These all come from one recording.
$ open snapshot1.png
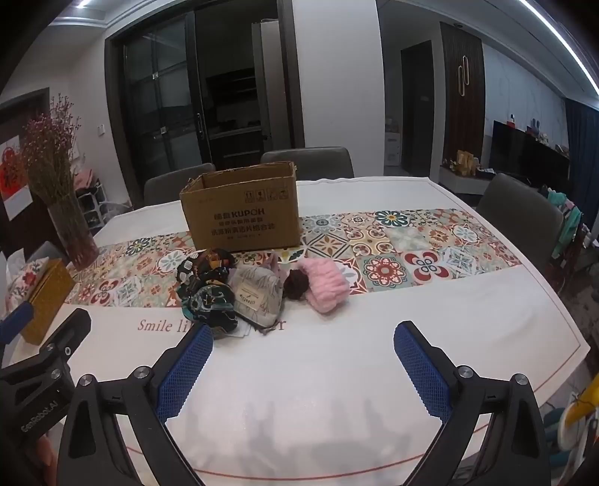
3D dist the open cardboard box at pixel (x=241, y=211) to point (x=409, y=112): 383.8 centimeters.
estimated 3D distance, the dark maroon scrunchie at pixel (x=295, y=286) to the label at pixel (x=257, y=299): 6.1 centimeters.
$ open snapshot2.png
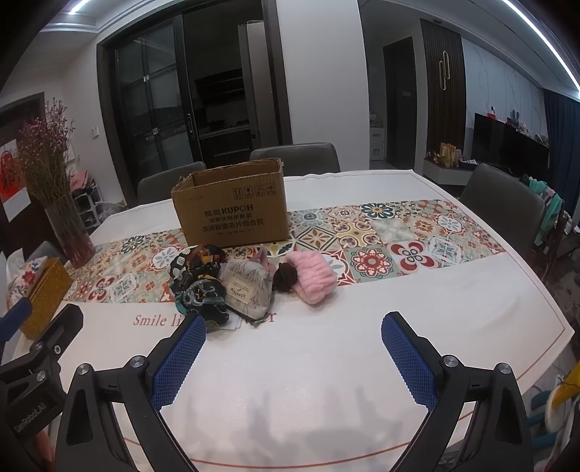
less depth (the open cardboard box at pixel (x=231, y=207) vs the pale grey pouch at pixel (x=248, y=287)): The pale grey pouch.
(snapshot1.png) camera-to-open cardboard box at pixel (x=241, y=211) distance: 42.5 centimeters.
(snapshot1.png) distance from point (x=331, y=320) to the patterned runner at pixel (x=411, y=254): 23.3 centimeters.
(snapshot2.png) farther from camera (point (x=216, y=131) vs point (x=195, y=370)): Point (x=216, y=131).
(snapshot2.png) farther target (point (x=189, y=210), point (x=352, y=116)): Point (x=352, y=116).
